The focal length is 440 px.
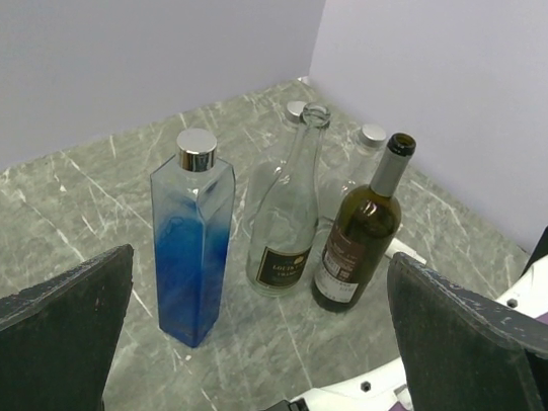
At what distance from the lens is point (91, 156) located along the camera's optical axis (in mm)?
772

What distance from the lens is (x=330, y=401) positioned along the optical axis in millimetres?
238

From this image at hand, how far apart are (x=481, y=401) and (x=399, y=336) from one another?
2.13 inches

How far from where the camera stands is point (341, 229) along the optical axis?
0.525 metres

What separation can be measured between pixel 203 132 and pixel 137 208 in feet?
1.238

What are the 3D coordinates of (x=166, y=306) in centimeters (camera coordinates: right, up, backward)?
(-12.7, -12.0, -51.9)

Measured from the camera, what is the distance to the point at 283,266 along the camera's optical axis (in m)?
0.572

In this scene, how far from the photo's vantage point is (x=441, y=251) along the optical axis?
751mm

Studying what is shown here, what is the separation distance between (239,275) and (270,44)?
537mm

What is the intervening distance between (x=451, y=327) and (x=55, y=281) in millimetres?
95

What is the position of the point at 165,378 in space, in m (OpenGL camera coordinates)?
(-0.132, -0.211, -0.532)

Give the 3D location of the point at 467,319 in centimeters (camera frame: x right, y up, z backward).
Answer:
(3.9, -2.3, -8.8)

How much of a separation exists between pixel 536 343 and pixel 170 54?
0.817 metres

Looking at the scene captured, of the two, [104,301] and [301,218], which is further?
[301,218]

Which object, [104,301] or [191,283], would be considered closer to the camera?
[104,301]

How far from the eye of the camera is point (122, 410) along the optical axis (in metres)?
0.499

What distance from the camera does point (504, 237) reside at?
802mm

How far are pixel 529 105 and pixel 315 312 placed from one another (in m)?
0.496

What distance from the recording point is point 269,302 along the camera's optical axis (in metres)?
0.628

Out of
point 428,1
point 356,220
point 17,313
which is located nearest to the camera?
point 17,313

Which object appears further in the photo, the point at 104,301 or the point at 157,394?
the point at 157,394

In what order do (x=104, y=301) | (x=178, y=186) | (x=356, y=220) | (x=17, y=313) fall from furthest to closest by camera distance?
1. (x=356, y=220)
2. (x=178, y=186)
3. (x=104, y=301)
4. (x=17, y=313)

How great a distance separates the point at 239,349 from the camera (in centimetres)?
57.1
